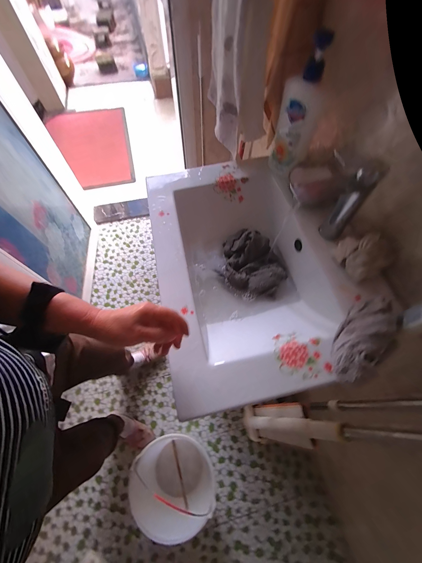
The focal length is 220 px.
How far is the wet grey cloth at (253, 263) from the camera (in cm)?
58.1
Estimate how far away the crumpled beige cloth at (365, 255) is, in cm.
44.0
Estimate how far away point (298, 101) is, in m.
0.469
